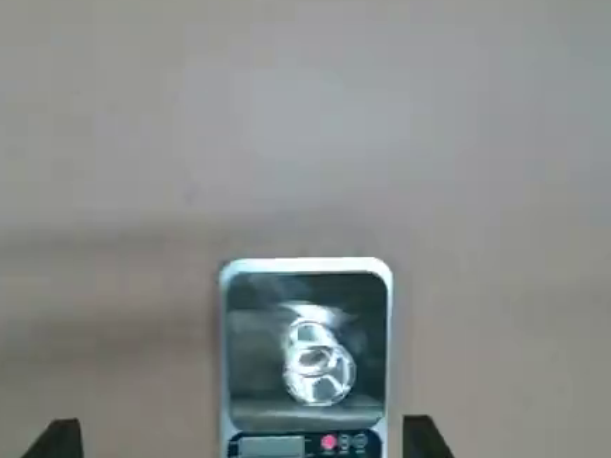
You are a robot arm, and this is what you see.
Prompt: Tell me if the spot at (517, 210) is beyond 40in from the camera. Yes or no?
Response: No

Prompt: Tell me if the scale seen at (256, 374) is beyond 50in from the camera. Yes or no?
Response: No

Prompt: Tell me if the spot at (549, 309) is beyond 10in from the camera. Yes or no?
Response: Yes

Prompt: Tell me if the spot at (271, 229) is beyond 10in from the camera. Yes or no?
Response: Yes

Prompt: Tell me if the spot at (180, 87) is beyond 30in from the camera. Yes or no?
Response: No

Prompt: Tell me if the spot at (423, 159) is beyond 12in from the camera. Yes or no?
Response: Yes

